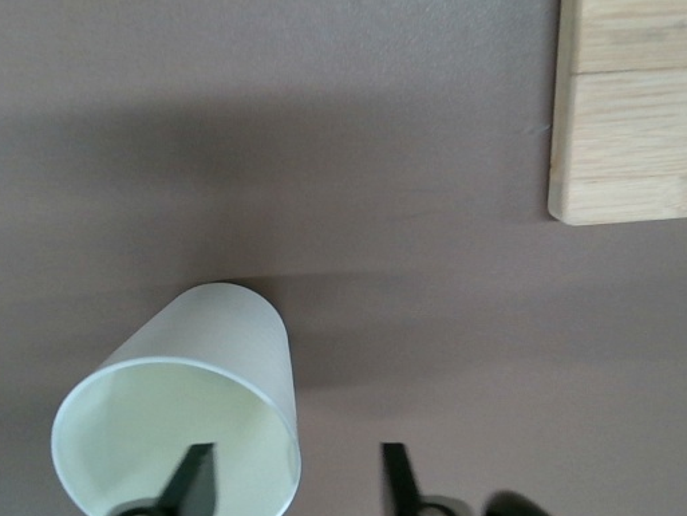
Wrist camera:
depth from camera for point <188, 270> 22.1cm
Which is nearer in depth, point <172, 495> or point <575, 337>? point <172, 495>
How long would a straight line from point <208, 385> to point <172, 495> be? 10.3cm
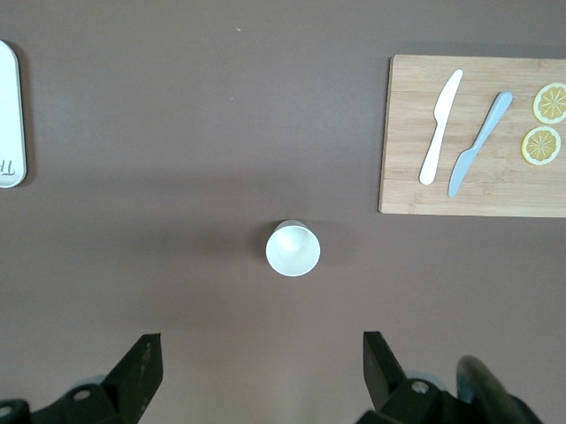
depth from camera for point <323, 110> 53.0cm
Which is nearer in depth, point <69, 63> or point <310, 349>? point <69, 63>
How long would a straight line from point <487, 318> to point <310, 349> be? 32.0cm
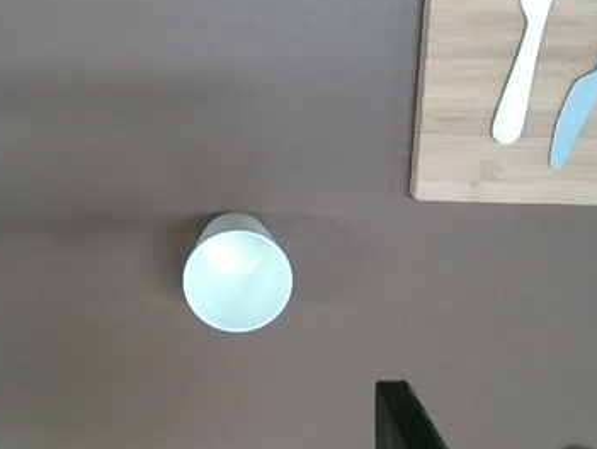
depth from camera for point <187, 323> 56.3cm
Which is nearer in depth, point <417, 114> or point <509, 400>? point <417, 114>
How long would a straight line from point <332, 341> to point <398, 33> be? 26.3cm
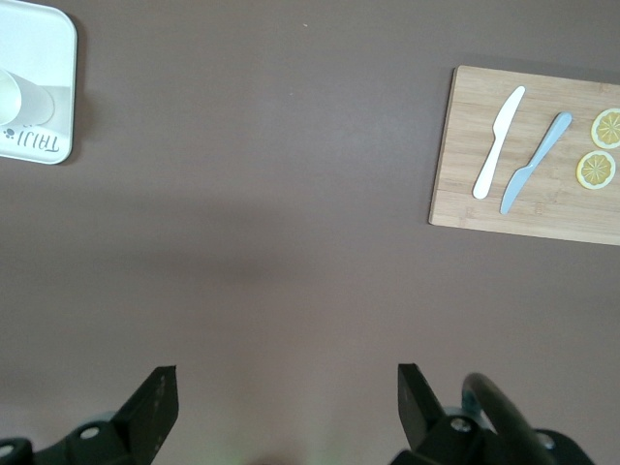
depth from camera for point <583, 301> 63.3cm
How long would a straight line from point <92, 88> to point <591, 166> be? 77.6cm
